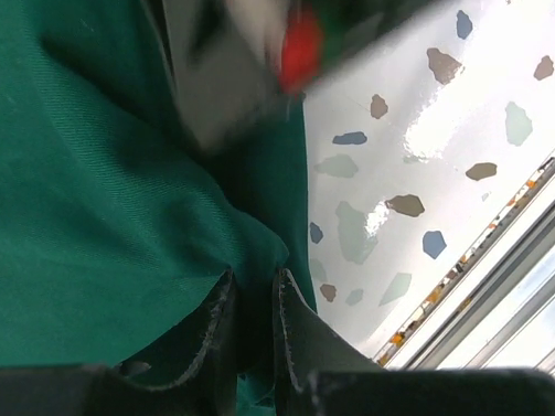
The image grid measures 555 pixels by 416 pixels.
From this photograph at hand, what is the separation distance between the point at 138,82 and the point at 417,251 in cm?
15.5

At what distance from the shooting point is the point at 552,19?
0.18 m

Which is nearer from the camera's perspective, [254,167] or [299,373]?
[299,373]

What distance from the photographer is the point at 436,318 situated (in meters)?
0.23

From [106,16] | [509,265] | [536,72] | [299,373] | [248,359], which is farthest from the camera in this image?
[509,265]

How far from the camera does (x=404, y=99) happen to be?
0.20m

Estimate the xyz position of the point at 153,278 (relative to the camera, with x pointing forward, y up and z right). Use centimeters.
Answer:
(17.1, -2.8, -4.9)

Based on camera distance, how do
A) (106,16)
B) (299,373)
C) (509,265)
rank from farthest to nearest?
1. (509,265)
2. (106,16)
3. (299,373)

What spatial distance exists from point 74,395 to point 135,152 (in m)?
0.12

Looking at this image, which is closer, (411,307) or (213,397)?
(213,397)

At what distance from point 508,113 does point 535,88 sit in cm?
1.5

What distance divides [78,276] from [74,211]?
0.03m

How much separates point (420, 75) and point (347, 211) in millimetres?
74

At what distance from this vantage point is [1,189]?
0.18m

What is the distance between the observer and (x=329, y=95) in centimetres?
20.4

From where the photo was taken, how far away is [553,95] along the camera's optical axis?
0.19 metres

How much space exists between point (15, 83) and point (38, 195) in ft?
0.15

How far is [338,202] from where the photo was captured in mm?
220

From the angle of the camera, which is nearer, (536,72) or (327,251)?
(536,72)

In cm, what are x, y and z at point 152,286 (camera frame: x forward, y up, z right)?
(17.4, -3.2, -5.0)

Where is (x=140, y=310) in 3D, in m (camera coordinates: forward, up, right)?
(0.182, -0.043, -0.058)

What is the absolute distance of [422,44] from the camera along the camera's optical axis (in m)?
0.19

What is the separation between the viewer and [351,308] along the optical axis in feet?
0.78
